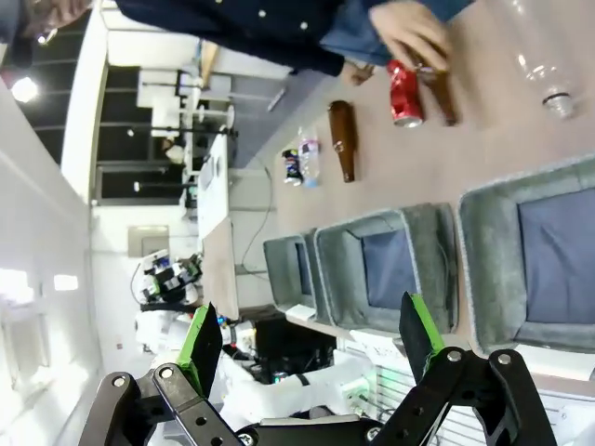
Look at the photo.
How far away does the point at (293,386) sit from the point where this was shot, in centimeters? 89.6 centimeters
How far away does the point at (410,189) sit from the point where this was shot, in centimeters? 60.4 centimeters
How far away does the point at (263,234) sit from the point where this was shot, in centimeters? 302.9 centimeters
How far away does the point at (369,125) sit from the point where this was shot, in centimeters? 70.3 centimeters
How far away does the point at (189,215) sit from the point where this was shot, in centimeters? 583.4 centimeters
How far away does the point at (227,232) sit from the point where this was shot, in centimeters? 204.7 centimeters
